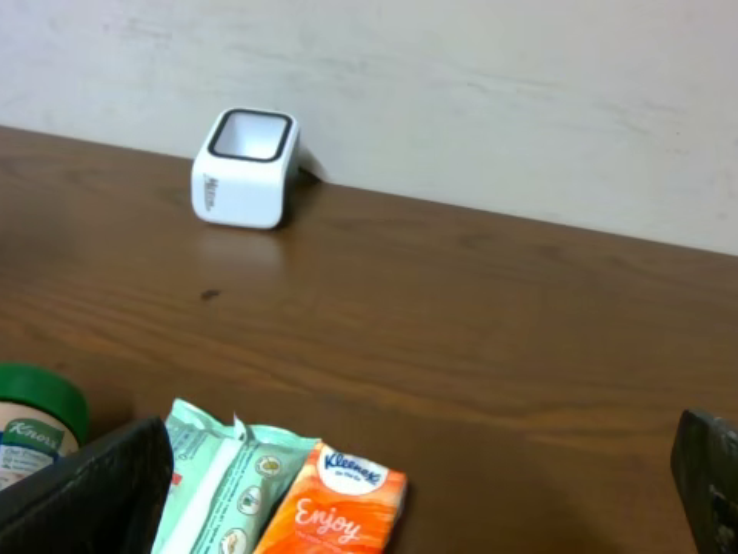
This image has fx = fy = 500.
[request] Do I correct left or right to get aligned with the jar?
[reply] left
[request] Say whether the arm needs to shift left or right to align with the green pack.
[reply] left
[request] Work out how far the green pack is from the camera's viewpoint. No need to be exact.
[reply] 240 mm
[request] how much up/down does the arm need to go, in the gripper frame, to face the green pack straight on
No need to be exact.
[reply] 110 mm down
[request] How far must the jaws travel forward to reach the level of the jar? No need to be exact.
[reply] 93 mm
